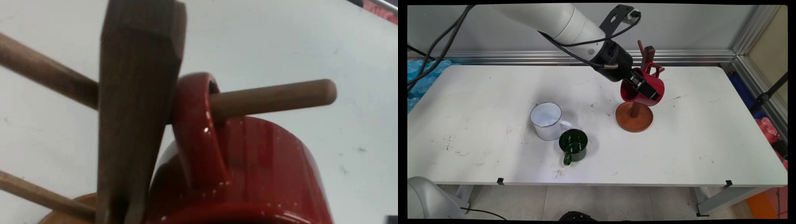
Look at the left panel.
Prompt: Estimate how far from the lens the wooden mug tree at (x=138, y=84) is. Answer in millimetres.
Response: About 138 mm

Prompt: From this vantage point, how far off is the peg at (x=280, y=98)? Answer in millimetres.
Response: About 147 mm

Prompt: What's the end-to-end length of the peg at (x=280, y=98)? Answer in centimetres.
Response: About 4.1 cm

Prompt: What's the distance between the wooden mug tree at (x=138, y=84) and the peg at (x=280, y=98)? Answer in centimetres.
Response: About 4.4 cm

